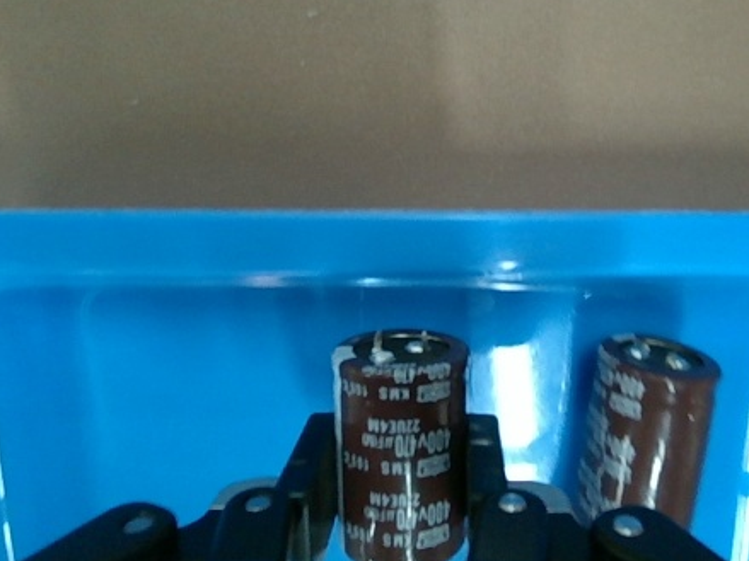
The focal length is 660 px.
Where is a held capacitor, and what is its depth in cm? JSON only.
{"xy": [400, 449], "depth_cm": 13.4}
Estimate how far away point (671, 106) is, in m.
0.170
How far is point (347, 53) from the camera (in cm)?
16.5
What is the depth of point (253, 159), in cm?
16.8
